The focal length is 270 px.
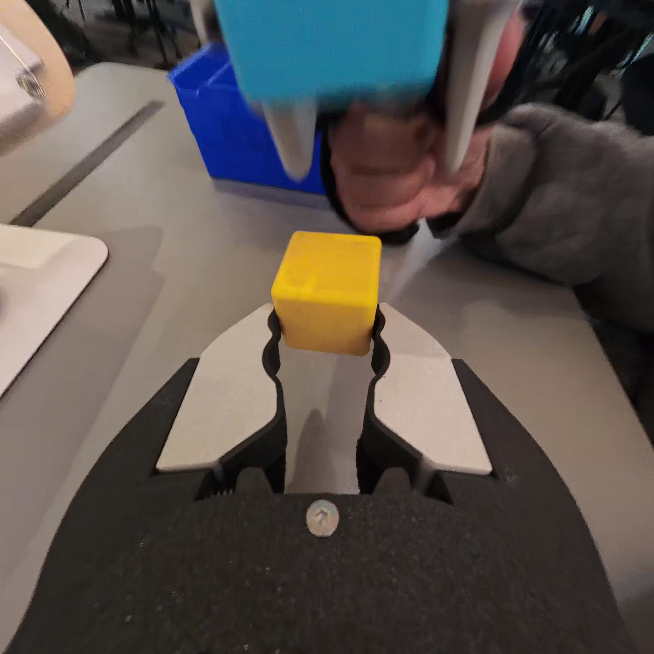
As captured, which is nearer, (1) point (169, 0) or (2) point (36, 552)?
(2) point (36, 552)

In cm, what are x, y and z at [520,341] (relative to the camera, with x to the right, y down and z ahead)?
(18.2, 1.3, 25.8)

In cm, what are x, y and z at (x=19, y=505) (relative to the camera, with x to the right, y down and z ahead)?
(-18.0, 10.5, 16.1)

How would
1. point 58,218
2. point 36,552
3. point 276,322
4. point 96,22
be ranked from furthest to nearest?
point 96,22 → point 58,218 → point 36,552 → point 276,322

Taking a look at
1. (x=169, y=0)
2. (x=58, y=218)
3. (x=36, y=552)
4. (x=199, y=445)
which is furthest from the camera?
(x=169, y=0)

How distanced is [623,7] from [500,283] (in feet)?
8.501

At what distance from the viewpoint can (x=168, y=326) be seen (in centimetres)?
23.3

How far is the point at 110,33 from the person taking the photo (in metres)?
2.670

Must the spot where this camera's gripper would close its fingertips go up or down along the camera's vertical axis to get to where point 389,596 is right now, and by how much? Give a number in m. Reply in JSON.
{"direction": "down", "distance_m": 0.049}

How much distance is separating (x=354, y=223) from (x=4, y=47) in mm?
239

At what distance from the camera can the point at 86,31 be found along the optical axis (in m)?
2.654

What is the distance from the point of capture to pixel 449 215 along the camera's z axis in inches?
10.12

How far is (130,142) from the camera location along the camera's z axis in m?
0.384

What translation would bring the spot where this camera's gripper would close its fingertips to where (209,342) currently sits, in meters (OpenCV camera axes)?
(-0.097, 0.022, 0.086)

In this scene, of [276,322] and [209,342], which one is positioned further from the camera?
[209,342]

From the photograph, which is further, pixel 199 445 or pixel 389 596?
pixel 199 445

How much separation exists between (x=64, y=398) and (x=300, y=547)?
0.236m

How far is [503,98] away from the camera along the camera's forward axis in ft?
0.359

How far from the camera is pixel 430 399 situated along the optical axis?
0.077 metres

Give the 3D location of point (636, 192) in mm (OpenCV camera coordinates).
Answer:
(255, -111, 226)

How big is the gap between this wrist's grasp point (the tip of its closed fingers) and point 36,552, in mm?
207

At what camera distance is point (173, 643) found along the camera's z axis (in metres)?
0.037

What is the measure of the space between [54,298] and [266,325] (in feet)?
0.799

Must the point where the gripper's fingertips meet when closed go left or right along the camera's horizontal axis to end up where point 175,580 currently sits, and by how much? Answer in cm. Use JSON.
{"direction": "left", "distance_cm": 2.2}

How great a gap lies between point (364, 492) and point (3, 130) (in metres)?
0.300

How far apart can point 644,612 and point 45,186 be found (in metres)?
0.627

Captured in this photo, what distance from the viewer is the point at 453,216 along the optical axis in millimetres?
254
